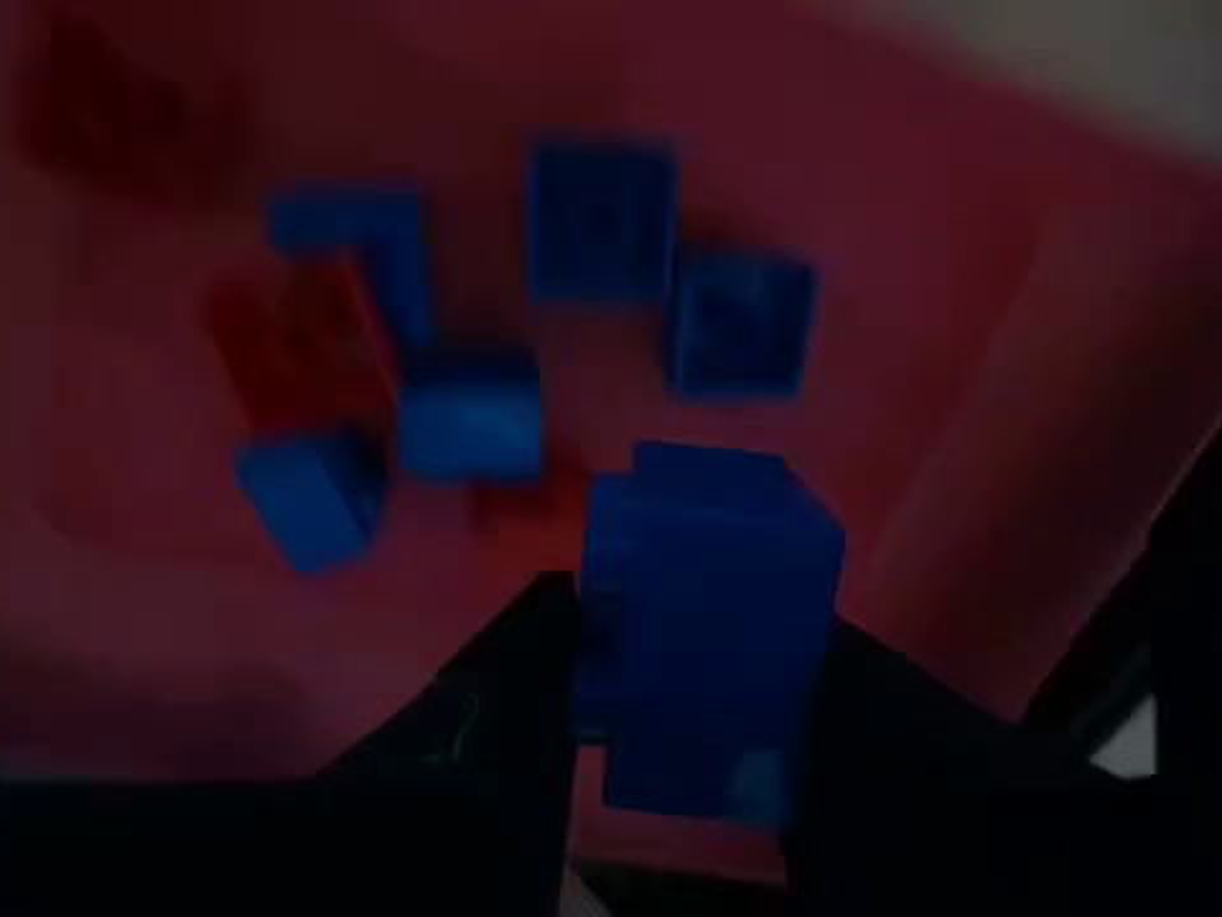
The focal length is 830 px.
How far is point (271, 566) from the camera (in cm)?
23.1
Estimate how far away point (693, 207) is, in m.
0.20
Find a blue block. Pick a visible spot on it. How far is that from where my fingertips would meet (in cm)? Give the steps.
Where the fingertips would meet: at (668, 603), depth ≈ 10.9 cm
Blue block: at (703, 625), depth ≈ 7.7 cm
Forward = object depth − fingertip depth = 7.7 − 10.9 = -3.2 cm
Right of the fingertips ≈ 0.0 cm
Down from the fingertips ≈ -0.3 cm
Straight-line distance = √(forward² + right² + down²) = √((-3.2)² + 0.0² + (-0.3)²) = 3.2 cm
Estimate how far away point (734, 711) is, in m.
0.08
